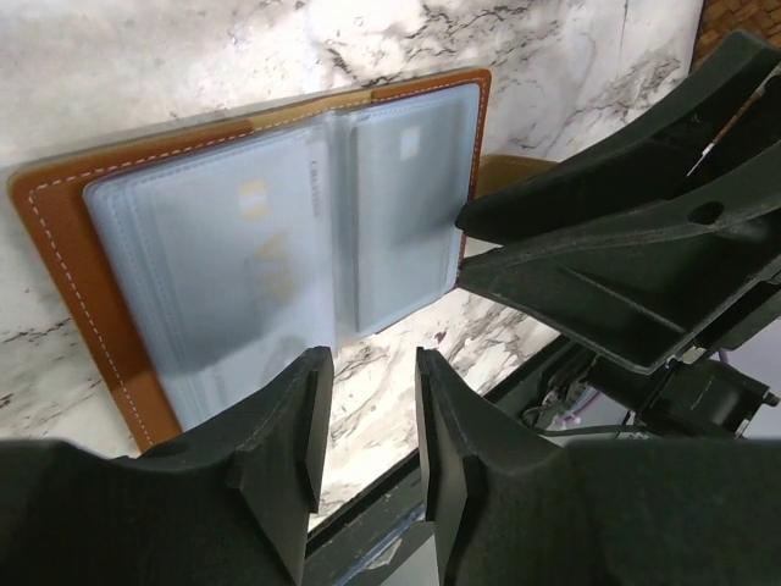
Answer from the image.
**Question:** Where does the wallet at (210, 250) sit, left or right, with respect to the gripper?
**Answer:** Left

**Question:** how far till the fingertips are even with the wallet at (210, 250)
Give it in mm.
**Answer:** Roughly 13mm

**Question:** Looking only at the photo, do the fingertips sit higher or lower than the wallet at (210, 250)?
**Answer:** Lower

